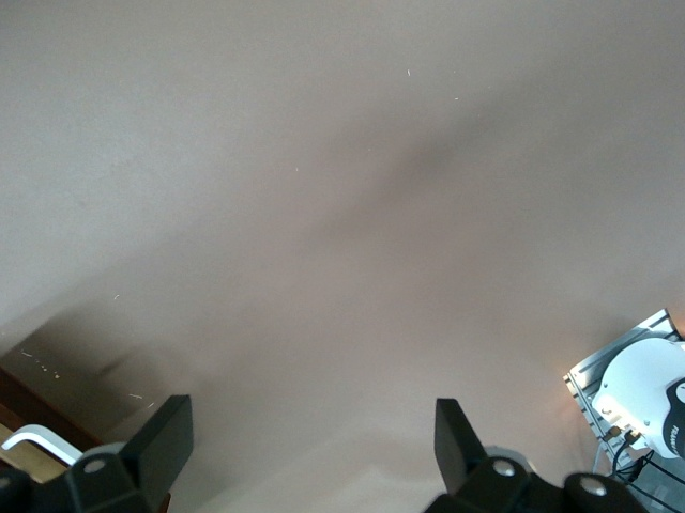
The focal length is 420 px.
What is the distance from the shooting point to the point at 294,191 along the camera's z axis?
1.654 feet

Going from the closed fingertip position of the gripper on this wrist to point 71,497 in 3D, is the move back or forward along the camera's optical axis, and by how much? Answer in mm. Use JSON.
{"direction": "back", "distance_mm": 66}

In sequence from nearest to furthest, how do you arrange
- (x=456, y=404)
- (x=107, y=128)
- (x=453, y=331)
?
(x=456, y=404)
(x=107, y=128)
(x=453, y=331)

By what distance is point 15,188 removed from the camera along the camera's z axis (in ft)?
1.496

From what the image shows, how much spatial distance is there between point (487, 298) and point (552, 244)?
0.119 m

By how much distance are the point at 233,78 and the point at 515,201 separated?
1.260 ft

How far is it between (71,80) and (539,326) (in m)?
0.679

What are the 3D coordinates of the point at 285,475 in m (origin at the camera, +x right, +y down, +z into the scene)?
(-0.093, 0.338, 0.640)

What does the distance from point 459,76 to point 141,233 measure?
0.423 metres

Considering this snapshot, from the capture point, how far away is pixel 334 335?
1.884 ft

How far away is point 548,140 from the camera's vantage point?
0.533 metres

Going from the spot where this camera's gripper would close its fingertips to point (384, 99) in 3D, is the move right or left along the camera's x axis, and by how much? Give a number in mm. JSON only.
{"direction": "right", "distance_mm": 57}

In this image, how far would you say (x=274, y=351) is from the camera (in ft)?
1.865

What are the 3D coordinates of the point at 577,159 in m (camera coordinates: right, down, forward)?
(0.309, -0.131, 0.547)

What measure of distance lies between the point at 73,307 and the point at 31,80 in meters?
0.259

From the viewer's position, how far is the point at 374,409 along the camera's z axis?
0.625 metres

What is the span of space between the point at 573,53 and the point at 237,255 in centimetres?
48.3

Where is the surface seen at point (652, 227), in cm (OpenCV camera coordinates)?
(44.8, -4.5, 59.8)

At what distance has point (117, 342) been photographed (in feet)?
1.741

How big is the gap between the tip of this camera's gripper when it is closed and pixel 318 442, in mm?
517

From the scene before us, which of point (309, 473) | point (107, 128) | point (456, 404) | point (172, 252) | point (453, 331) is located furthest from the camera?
point (309, 473)

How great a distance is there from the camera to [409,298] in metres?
0.574

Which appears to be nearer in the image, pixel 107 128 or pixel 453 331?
pixel 107 128

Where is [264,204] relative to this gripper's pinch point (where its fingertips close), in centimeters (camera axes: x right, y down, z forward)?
(-8.7, -12.5, 34.0)

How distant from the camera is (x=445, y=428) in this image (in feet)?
0.430

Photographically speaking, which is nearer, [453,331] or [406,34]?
[406,34]

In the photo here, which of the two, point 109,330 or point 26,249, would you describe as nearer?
point 26,249
